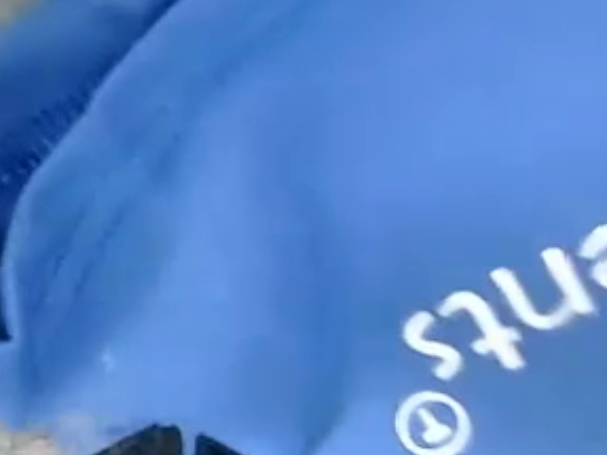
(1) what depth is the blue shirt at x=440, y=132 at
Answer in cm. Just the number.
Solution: 15.5
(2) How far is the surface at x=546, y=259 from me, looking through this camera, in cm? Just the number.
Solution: 16.3
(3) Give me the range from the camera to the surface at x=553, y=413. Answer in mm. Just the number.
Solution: 175
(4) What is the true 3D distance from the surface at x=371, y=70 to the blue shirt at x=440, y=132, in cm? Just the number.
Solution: 1.5
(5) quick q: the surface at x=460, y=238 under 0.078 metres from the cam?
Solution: Nope
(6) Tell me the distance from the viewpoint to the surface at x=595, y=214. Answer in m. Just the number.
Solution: 0.159
